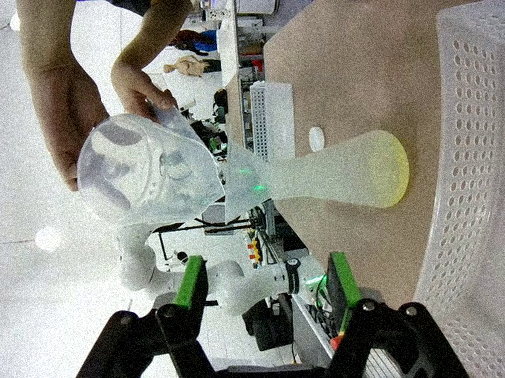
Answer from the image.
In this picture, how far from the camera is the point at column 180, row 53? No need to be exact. Roughly 399 cm.
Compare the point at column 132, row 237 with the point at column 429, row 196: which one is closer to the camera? The point at column 429, row 196.
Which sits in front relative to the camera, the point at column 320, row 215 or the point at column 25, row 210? The point at column 320, row 215.
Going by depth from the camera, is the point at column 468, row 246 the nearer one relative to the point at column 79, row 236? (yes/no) Yes.
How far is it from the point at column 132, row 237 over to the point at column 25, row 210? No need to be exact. Roughly 492 cm.
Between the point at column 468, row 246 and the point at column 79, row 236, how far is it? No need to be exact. Roughly 536 cm.
